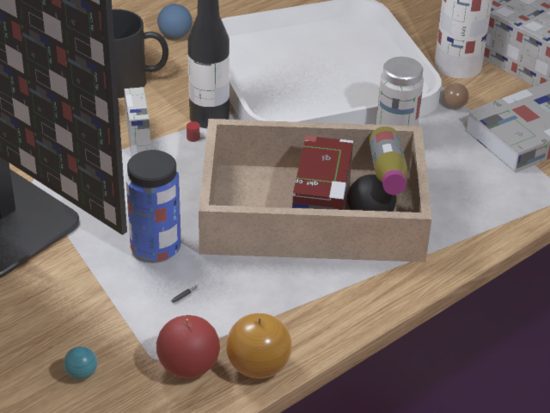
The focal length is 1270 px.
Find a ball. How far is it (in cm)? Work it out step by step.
Pixel: (455, 95)
Edges: (446, 86), (464, 104)
Size in pixels = √((464 - 446)² + (104 - 86)²) = 25 px
Real size ≈ 3.8 cm
Depth = focal length · real size / size in pixels = 1270 · 3.8 / 25 = 193.0 cm
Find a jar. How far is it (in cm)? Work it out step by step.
Pixel: (153, 205)
Edges: (151, 150), (155, 260)
Size in pixels = √((155 - 151)² + (260 - 150)²) = 110 px
Real size ≈ 14.8 cm
Depth = focal length · real size / size in pixels = 1270 · 14.8 / 110 = 170.9 cm
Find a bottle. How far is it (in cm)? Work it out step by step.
Pixel: (388, 159)
Edges: (374, 163), (404, 157)
Size in pixels = √((404 - 374)² + (163 - 157)²) = 31 px
Real size ≈ 4.1 cm
Depth = focal length · real size / size in pixels = 1270 · 4.1 / 31 = 168.0 cm
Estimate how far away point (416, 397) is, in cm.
272.2
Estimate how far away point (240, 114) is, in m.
1.898
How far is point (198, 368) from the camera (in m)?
1.473
